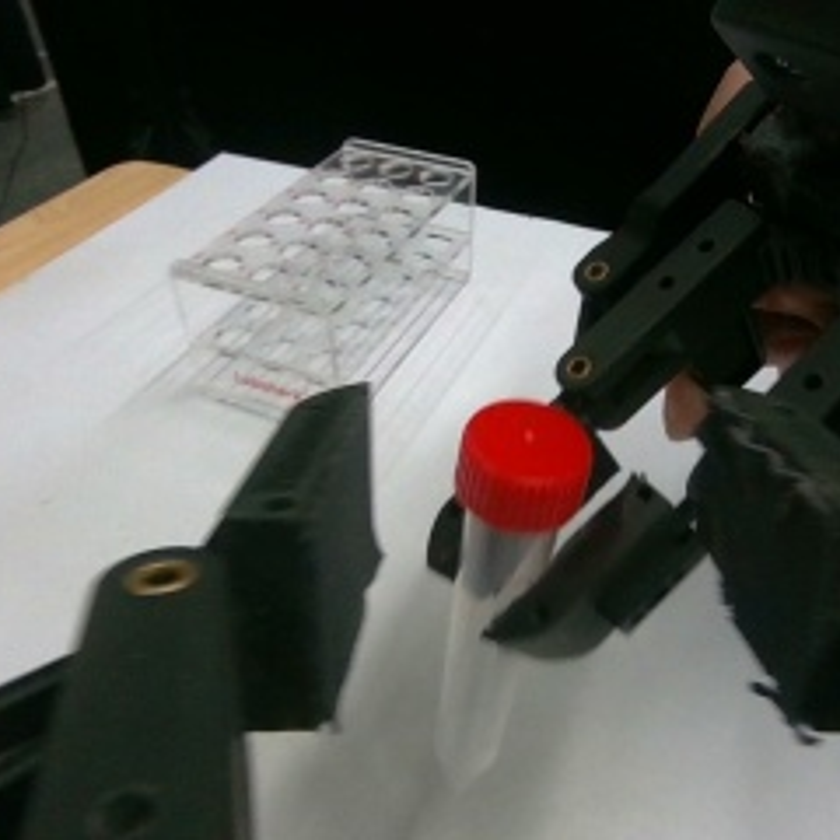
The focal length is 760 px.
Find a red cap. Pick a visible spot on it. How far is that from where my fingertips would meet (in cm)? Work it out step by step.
Where the fingertips would meet: pixel (538, 465), depth ≈ 11.2 cm
Red cap: pixel (526, 446), depth ≈ 11.9 cm
Forward = object depth - fingertip depth = 11.9 - 11.2 = 0.7 cm
Right of the fingertips ≈ -0.1 cm
Down from the fingertips ≈ -0.3 cm
Distance = sqrt(forward^2 + right^2 + down^2) = sqrt(0.7^2 + (-0.1)^2 + (-0.3)^2) = 0.8 cm
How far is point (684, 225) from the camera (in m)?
0.165
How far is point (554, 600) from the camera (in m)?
0.130
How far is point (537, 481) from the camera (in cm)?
11.3
